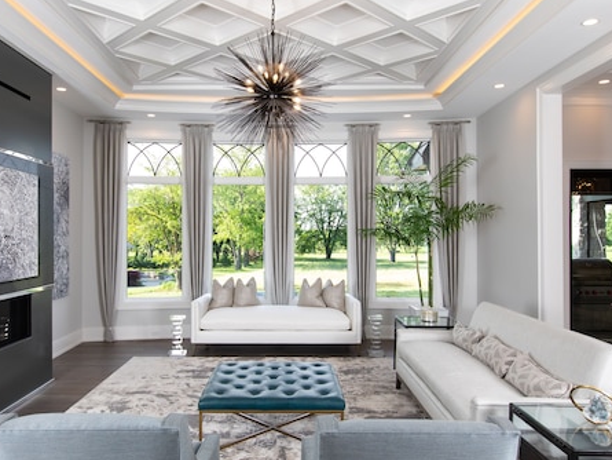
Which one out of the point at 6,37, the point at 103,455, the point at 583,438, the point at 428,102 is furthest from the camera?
the point at 428,102

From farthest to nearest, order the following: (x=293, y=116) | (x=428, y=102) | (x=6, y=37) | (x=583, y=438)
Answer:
(x=428, y=102) > (x=293, y=116) > (x=6, y=37) > (x=583, y=438)

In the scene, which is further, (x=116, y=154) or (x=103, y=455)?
(x=116, y=154)

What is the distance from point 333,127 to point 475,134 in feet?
6.36

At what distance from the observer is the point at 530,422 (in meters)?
2.46

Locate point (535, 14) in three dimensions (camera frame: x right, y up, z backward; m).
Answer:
(1.71, 1.61, -3.64)

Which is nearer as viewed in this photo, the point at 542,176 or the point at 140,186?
the point at 542,176

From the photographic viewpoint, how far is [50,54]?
415cm

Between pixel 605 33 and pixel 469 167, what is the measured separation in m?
2.91

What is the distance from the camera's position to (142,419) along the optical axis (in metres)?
1.58

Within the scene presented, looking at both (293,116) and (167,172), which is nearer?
(293,116)

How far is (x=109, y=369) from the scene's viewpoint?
497 cm

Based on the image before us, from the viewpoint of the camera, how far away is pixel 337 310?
6.15 metres

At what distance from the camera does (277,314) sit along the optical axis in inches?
230

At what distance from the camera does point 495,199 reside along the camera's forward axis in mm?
5858

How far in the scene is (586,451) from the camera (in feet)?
7.10

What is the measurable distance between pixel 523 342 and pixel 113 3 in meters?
4.23

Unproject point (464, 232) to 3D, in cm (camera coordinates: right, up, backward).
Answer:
(215, -3, -658)

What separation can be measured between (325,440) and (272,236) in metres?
5.14

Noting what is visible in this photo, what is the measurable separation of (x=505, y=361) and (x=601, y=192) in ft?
11.4

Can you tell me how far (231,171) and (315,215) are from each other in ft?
4.53

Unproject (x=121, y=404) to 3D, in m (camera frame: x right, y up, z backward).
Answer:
(-1.55, -1.46, -3.95)

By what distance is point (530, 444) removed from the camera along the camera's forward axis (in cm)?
248
